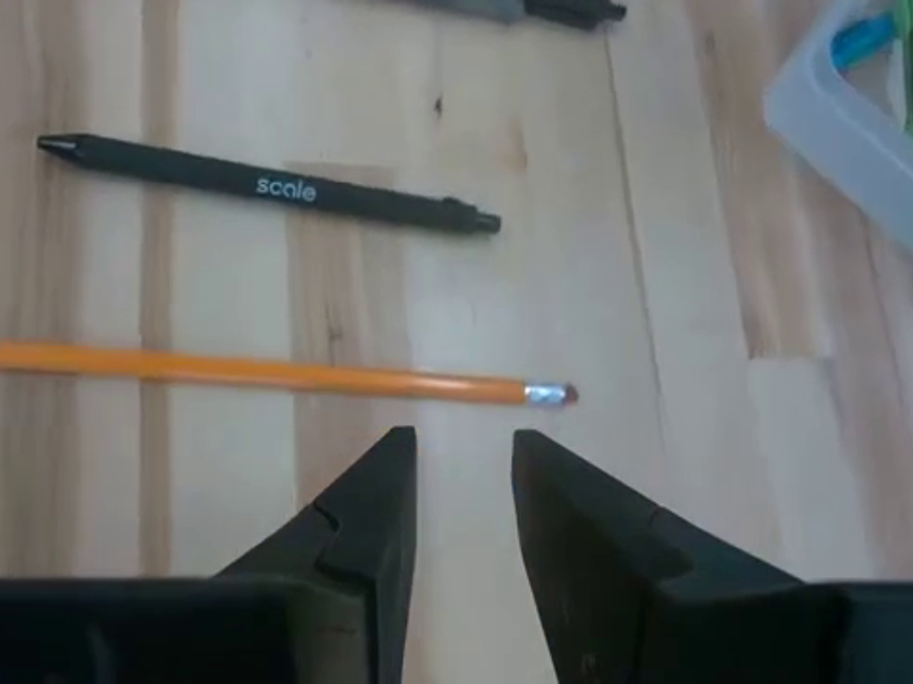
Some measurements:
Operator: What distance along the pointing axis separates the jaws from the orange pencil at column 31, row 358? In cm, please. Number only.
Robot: 6.0
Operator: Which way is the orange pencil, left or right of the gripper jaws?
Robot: left
